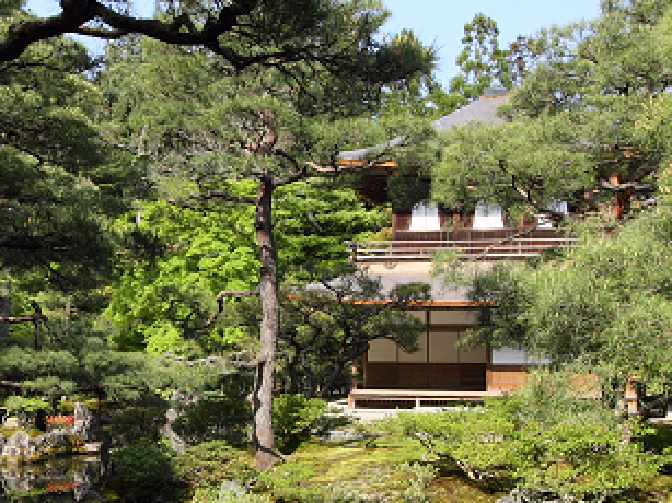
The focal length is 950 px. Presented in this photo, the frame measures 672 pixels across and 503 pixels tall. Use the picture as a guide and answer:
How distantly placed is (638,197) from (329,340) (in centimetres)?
666

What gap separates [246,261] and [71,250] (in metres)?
13.0

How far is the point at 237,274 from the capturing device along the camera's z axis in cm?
2161

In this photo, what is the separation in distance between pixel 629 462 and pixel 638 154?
8315 millimetres

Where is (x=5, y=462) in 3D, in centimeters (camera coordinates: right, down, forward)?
(-653, 418, 1790)

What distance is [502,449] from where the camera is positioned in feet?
38.9

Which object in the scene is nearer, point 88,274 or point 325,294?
point 88,274

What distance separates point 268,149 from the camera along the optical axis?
526 inches

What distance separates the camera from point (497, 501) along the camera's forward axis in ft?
37.6

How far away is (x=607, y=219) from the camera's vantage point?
14081 millimetres

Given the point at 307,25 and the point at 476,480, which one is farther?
the point at 476,480

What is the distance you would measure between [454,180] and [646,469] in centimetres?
592

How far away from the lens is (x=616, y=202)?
18.7m

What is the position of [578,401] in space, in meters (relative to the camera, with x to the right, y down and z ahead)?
(2.73, 1.73, 11.35)

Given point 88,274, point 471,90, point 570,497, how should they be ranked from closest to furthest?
point 88,274
point 570,497
point 471,90

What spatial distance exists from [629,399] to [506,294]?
4795mm

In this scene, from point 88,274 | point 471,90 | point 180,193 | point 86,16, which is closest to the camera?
point 86,16

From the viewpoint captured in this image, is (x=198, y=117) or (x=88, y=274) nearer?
(x=88, y=274)

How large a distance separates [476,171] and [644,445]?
16.5 feet

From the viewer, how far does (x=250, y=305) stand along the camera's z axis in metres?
16.4

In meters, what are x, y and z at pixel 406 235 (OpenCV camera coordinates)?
(1.62, -0.37, 23.62)

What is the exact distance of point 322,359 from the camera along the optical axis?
21354 millimetres

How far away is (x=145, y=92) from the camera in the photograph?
14.2 m
